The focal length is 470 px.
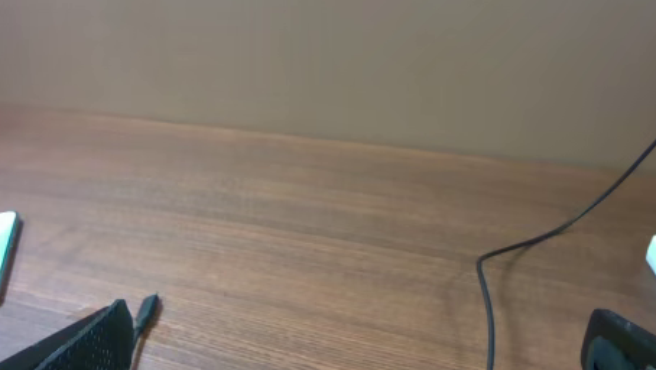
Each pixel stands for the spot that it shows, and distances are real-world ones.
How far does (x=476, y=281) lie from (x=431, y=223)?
0.299 feet

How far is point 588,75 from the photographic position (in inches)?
20.48

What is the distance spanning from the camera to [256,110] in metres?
0.690

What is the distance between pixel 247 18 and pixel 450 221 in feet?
1.250

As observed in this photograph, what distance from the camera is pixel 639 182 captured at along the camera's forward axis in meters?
0.523

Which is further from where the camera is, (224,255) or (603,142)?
(603,142)

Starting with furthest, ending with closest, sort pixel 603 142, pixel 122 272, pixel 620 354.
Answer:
1. pixel 603 142
2. pixel 122 272
3. pixel 620 354

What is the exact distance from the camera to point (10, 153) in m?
0.659

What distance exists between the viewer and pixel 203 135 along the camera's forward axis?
695 mm

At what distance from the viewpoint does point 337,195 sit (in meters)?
0.525

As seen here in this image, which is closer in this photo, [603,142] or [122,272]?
[122,272]

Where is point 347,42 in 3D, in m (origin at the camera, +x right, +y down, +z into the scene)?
(0.026, -0.184, 0.596)

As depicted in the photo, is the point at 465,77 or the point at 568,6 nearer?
the point at 568,6

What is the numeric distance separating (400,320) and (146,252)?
0.242m

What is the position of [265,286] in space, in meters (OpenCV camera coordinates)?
(-0.051, 0.083, 0.393)

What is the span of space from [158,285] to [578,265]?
35.9 centimetres

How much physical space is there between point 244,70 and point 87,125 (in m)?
0.278

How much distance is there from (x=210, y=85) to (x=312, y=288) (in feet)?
1.364

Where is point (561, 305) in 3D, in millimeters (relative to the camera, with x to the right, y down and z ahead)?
(182, 94, 358)

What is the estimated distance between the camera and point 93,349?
86mm

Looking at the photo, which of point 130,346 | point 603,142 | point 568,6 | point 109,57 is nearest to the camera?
point 130,346

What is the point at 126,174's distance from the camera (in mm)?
587

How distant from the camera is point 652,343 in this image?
0.243 ft
